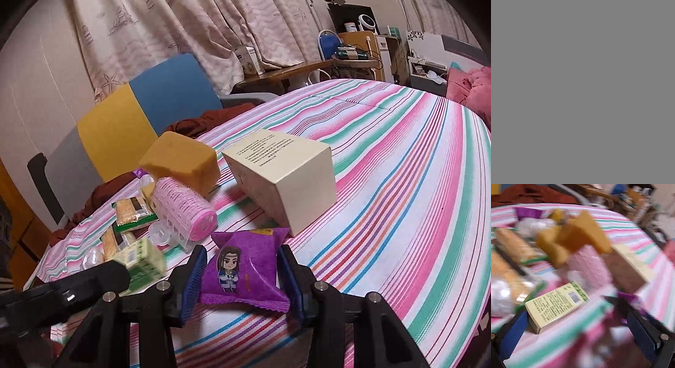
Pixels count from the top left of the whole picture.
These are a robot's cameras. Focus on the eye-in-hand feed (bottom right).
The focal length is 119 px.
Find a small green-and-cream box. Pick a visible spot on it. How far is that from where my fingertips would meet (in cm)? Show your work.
Where the fingertips would meet: at (577, 306), depth ~ 13.1 cm
Small green-and-cream box: at (557, 307), depth ~ 12.2 cm
Ahead = object depth - fingertip depth = 12.2 - 13.1 = -0.9 cm
Right of the fingertips ~ -2.1 cm
Down from the fingertips ~ -0.2 cm
Total distance = sqrt(ahead**2 + right**2 + down**2) = sqrt((-0.9)**2 + (-2.1)**2 + (-0.2)**2) = 2.3 cm
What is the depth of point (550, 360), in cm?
10.7
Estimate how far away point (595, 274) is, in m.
0.173
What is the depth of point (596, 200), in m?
0.903
